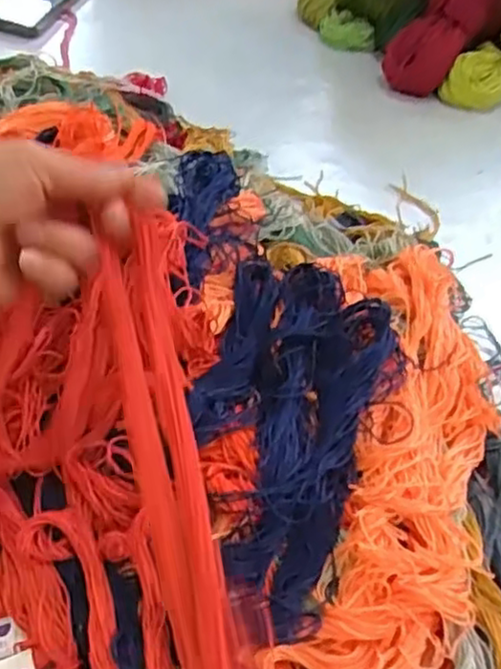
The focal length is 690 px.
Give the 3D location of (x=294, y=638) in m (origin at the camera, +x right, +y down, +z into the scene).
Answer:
(0.020, 0.144, 0.322)

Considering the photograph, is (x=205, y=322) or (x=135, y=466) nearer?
(x=135, y=466)

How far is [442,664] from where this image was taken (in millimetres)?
320

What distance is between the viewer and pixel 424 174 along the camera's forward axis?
25.70 inches

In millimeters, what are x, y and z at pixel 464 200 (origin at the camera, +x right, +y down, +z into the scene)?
(184, -115, 638)

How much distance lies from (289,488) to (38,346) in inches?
6.13

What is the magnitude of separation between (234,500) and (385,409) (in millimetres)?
109

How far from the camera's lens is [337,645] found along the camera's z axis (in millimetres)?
327

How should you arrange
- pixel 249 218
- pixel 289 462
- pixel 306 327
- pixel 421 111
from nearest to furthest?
pixel 289 462, pixel 306 327, pixel 249 218, pixel 421 111

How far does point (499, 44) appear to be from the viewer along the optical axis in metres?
0.73

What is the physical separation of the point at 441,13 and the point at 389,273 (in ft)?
1.29

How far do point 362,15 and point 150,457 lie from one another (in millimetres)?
615

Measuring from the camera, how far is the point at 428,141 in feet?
2.25

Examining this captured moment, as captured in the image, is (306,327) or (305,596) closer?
(305,596)

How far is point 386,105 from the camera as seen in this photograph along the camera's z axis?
73.3cm

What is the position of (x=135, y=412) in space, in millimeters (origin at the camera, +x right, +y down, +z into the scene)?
(-60, 41, 350)

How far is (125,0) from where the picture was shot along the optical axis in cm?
83.0

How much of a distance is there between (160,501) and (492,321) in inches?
12.30

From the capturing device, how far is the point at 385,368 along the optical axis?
411 millimetres

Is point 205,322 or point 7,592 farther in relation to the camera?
point 205,322

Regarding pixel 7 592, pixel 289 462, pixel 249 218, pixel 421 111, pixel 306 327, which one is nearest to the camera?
pixel 7 592

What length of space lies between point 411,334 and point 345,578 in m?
0.16

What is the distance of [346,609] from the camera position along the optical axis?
1.083 ft
